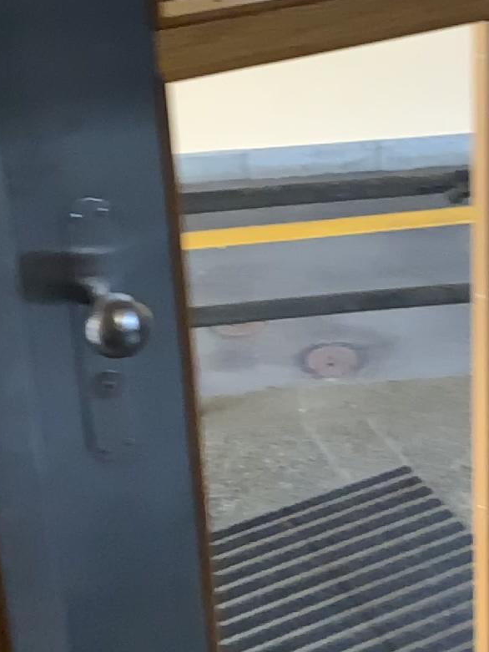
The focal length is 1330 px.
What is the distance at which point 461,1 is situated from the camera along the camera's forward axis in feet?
3.51

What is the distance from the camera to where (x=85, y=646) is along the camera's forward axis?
3.98 feet

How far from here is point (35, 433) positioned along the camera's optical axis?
1098mm

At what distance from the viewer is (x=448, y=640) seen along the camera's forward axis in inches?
84.1

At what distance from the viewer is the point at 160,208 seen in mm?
1045

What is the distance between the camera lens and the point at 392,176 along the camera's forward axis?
2.54m

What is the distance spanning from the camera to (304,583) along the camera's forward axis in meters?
2.28

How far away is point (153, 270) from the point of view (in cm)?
105

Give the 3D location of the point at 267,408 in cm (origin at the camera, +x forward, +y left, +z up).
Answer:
(282, -5, -17)

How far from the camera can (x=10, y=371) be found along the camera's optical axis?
107cm
